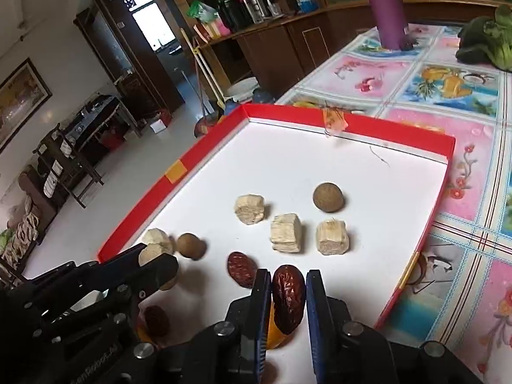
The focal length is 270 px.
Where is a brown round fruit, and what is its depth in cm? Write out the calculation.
Pixel: (328, 197)
Endpoints: (317, 186), (340, 209)
Apparent size = sqrt((340 - 317)^2 + (209 - 186)^2) = 33 px
Physical size: about 2.3 cm
Distance = focal length * physical size / apparent size = 270 * 2.3 / 33 = 18.8 cm
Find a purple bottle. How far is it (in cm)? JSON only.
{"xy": [383, 14], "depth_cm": 34.5}
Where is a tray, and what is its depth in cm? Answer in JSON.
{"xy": [272, 152], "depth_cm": 27.1}
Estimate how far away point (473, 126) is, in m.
0.207
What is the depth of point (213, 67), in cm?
179.2
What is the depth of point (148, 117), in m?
3.409
